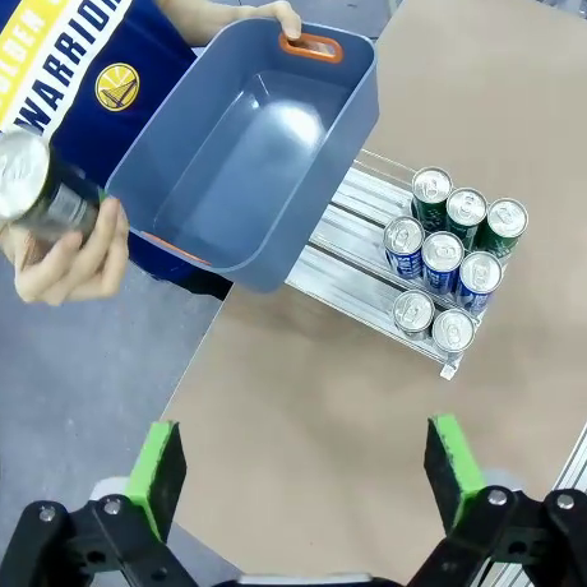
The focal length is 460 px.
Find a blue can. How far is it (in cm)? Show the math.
Position in the image: (403, 235)
Opposite edges: (384, 246), (420, 248)
Size in the image = √((420 - 384)² + (248 - 246)²) = 36 px
True size ≈ 4.4 cm
Depth = focal length · true size / size in the image = 460 · 4.4 / 36 = 56.2 cm
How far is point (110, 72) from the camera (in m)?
0.477
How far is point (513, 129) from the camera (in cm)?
68.8
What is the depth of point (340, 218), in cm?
72.9
